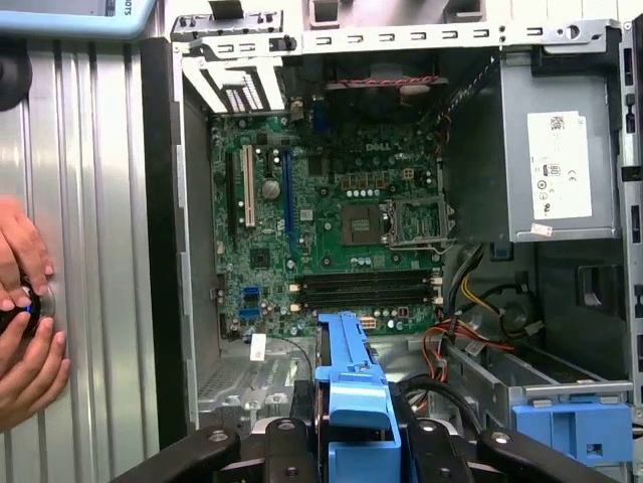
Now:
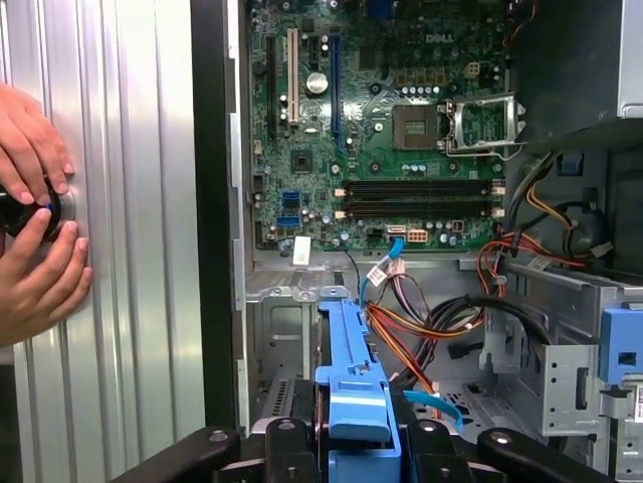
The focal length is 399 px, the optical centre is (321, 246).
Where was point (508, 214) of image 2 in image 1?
[448, 299]
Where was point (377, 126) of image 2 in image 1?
[326, 225]
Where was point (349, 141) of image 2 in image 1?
[302, 239]
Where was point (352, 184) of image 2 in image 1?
[306, 277]
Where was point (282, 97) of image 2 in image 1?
[240, 202]
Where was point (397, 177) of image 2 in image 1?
[346, 270]
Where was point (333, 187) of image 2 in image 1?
[289, 281]
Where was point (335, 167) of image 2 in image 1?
[290, 262]
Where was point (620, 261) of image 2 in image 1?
[551, 337]
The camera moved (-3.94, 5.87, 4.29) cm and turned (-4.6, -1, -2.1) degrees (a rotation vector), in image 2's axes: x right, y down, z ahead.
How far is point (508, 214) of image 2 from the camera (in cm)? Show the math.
Same point in image 1: (448, 299)
Lens distortion: small
Corrected for the turn = (448, 299) rotated by (4.6, 1, 2.1) degrees = (453, 272)
Disparity in y = 272 - 214 = 58 px
Pixels from centre = 272 - 246 = 26 px
Depth = (focal length * move down - pixels from centre * move ahead) / disparity = (399 * 5.87 - 26 * 4.29) / 58 = (2342.13 - 111.54) / 58 = 2230.59 / 58 = 38.5 cm
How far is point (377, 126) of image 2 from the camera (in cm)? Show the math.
Same point in image 1: (326, 225)
Lens distortion: small
Corrected for the turn = (326, 225) rotated by (4.6, 1, 2.1) degrees = (334, 193)
Disparity in y = 193 - 126 = 67 px
Pixels from centre = 193 - 246 = -53 px
Depth = (focal length * move down - pixels from centre * move ahead) / disparity = (399 * 5.87 - (-53) * 4.29) / 67 = (2342.13 - (-227.37)) / 67 = 2569.5 / 67 = 38.4 cm
